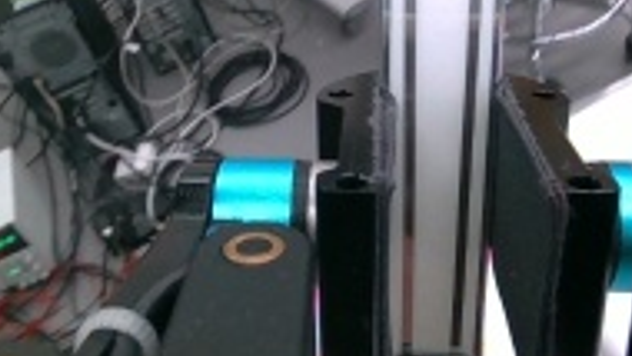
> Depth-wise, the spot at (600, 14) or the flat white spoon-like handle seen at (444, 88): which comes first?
the flat white spoon-like handle seen at (444, 88)
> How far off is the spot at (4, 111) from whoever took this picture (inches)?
69.4 inches
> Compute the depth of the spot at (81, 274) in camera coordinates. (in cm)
133.4 centimetres
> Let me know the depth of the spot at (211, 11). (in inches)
69.5 inches
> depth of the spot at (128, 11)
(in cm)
152.5 centimetres
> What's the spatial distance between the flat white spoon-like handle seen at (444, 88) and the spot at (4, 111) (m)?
1.841 metres
